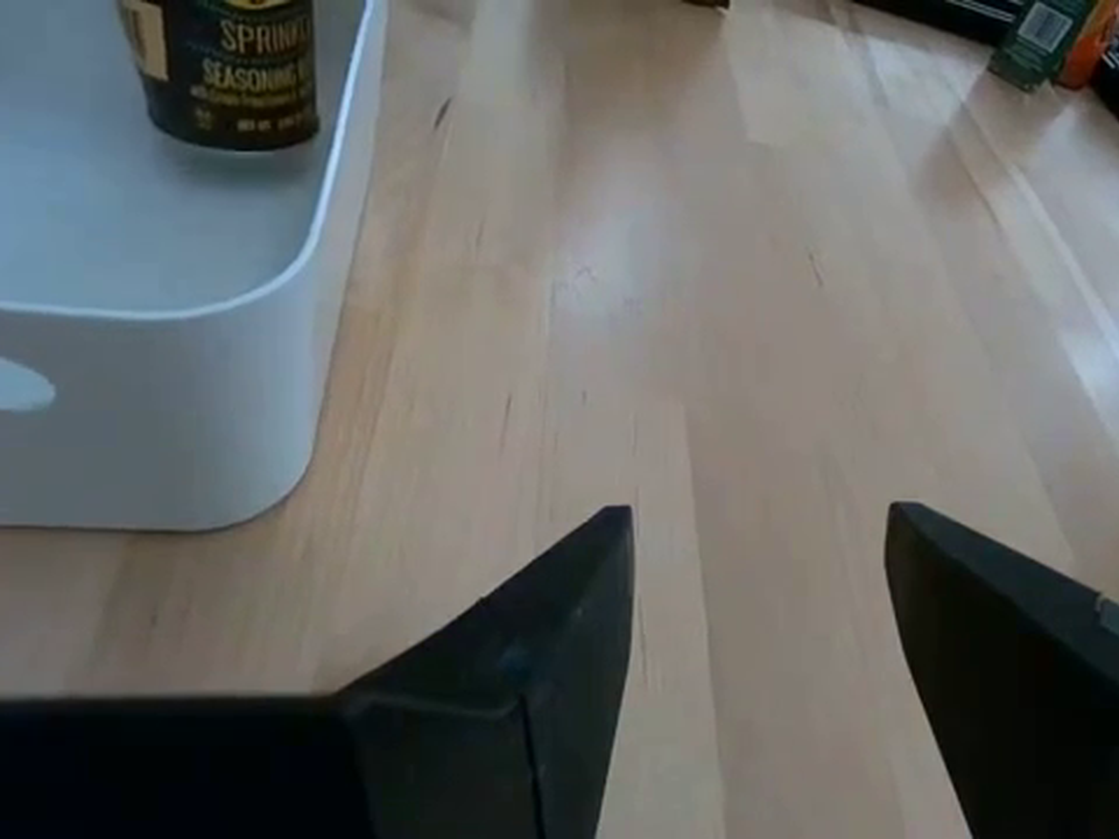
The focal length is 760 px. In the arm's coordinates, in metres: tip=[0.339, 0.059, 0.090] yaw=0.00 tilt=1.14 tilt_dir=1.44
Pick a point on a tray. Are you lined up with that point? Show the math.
Tray: pixel (145, 350)
Where the gripper would land, going straight down: (609, 766)
Error right in the picture ≈ -0.102 m
Error up in the picture ≈ 0.038 m
Picture right, in the arm's axes = (cos(yaw), sin(yaw)) = (cos(0.00), sin(0.00)) = (1.000, 0.000)
Picture up, in the arm's axes = (-sin(yaw), cos(yaw)) = (0.000, 1.000)
Move = error right · picture right + error up · picture up = -0.102 · (1.000, 0.000) + 0.038 · (0.000, 1.000) = (-0.102, 0.038) m
Target = tip + move = (0.339, 0.059) + (-0.102, 0.038) = (0.237, 0.097) m
Distance to move = √((-0.102)² + 0.038²) = 0.109 m
Lined up (within 0.02 m)? 0.109 ≥ 0.02, so no
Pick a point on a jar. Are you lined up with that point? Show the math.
Jar: pixel (231, 57)
Where the gripper would land, going straight down: (609, 766)
Error right in the picture ≈ -0.137 m
Error up in the picture ≈ 0.163 m
Picture right, in the arm's axes = (cos(yaw), sin(yaw)) = (cos(0.00), sin(0.00)) = (1.000, 0.000)
Picture up, in the arm's axes = (-sin(yaw), cos(yaw)) = (0.000, 1.000)
Move = error right · picture right + error up · picture up = -0.137 · (1.000, 0.000) + 0.163 · (0.000, 1.000) = (-0.137, 0.163) m
Target = tip + move = (0.339, 0.059) + (-0.137, 0.163) = (0.202, 0.222) m
Distance to move = √((-0.137)² + 0.163²) = 0.213 m
Lined up (within 0.02 m)? 0.213 ≥ 0.02, so no
